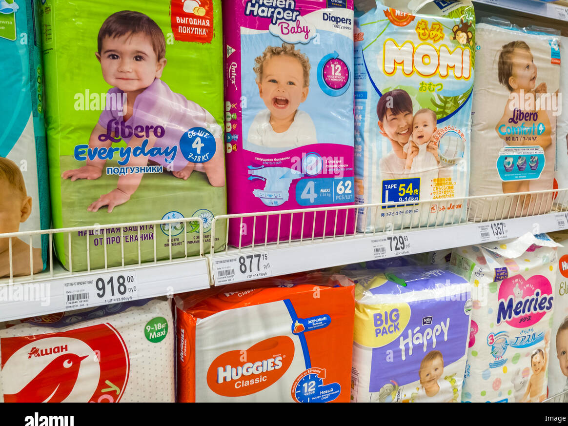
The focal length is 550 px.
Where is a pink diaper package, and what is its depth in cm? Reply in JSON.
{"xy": [287, 99], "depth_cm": 84.7}
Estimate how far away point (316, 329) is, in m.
0.859
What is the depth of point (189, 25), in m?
0.769
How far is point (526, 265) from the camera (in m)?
1.074
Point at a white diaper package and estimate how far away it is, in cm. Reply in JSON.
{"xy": [513, 118], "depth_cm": 106.7}
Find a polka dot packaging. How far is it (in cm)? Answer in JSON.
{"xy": [509, 317], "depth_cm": 106.6}
